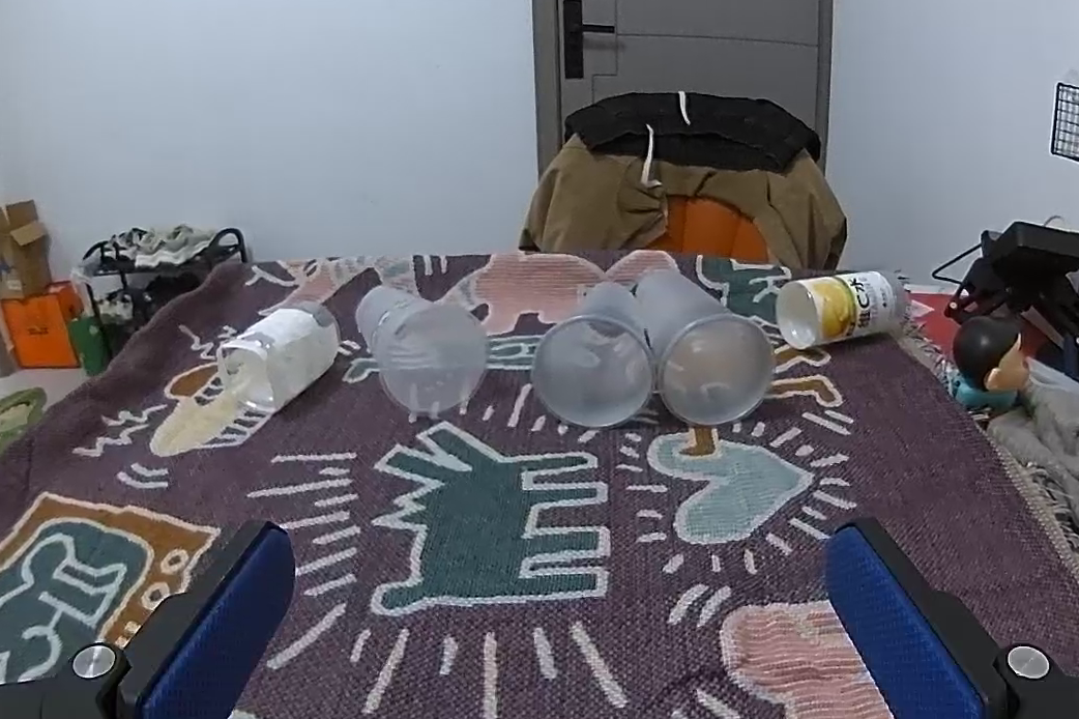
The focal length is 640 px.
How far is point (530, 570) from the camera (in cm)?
33.9
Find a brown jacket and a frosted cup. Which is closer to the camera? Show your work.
Brown jacket: at (591, 201), depth: about 120.3 cm
Frosted cup: at (712, 361), depth: about 43.9 cm
Depths: 43.9 < 120.3
Closer: frosted cup
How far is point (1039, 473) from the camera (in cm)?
34.5
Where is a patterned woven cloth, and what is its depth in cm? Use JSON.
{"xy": [557, 655], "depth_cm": 28.6}
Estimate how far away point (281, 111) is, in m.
1.807
